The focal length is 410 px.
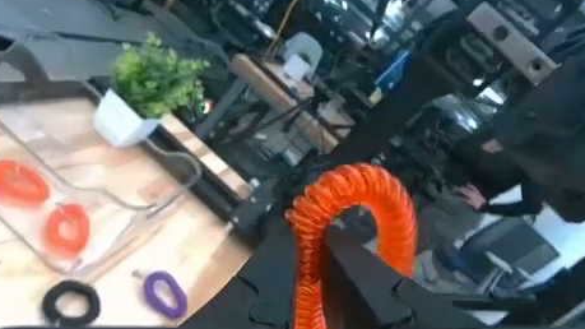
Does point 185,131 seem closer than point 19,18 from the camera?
Yes

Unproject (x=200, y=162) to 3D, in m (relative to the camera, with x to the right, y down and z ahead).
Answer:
(-0.166, -0.003, 0.737)

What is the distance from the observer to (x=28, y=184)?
41.9cm

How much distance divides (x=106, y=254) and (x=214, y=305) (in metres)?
0.422

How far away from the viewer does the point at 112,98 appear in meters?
0.580

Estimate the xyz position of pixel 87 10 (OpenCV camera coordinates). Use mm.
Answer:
(-1906, -1425, 3743)

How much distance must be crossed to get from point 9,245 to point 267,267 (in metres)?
0.381

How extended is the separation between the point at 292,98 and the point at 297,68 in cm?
62.1

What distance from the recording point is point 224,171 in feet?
2.625

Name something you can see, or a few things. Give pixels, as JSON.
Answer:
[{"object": "orange ring", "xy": [352, 216]}]

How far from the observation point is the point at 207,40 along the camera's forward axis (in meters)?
4.773

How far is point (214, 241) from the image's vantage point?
602 millimetres

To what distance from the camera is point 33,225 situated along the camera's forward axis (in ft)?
1.287

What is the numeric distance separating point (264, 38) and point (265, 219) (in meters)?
4.165

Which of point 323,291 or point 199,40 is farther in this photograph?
point 199,40

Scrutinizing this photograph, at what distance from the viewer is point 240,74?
202.1cm

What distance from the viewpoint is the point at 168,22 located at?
15.772ft

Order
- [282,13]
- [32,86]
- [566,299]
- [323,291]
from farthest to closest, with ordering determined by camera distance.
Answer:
1. [282,13]
2. [566,299]
3. [32,86]
4. [323,291]
